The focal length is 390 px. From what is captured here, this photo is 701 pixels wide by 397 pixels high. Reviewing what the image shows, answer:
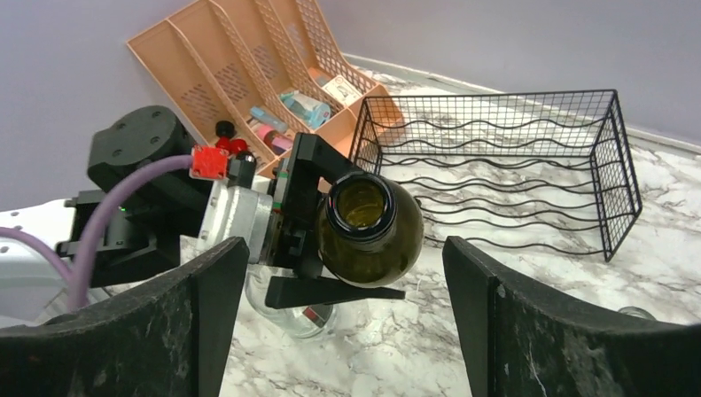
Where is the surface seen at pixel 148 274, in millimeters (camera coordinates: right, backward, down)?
(-165, -318, 62)

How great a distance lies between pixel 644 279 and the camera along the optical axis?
517mm

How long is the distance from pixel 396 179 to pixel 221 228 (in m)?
0.522

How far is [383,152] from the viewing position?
0.752 metres

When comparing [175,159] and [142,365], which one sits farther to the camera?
[175,159]

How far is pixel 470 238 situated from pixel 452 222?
0.162ft

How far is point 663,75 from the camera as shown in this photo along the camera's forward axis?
56.2cm

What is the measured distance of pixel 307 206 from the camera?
0.944 ft

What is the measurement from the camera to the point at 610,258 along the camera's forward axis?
1.727 ft

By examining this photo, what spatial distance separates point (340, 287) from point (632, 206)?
0.380 metres

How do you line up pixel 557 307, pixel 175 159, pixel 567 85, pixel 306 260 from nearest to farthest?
1. pixel 557 307
2. pixel 175 159
3. pixel 306 260
4. pixel 567 85

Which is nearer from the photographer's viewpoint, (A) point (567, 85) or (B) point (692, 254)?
(B) point (692, 254)

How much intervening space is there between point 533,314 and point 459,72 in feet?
2.633

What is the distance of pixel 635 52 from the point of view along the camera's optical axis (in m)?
0.560

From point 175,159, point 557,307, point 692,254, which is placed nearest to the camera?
point 557,307

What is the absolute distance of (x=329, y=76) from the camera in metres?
0.892

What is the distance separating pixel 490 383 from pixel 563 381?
0.038m

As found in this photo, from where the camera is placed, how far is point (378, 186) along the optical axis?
0.668ft

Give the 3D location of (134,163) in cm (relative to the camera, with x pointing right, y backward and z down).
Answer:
(-13.9, -24.9, -2.3)

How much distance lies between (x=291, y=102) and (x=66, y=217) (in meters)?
0.586

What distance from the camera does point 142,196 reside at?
278mm

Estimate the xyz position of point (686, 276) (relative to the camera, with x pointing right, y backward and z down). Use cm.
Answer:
(45.7, -50.6, 10.7)

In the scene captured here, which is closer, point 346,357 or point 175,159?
point 175,159
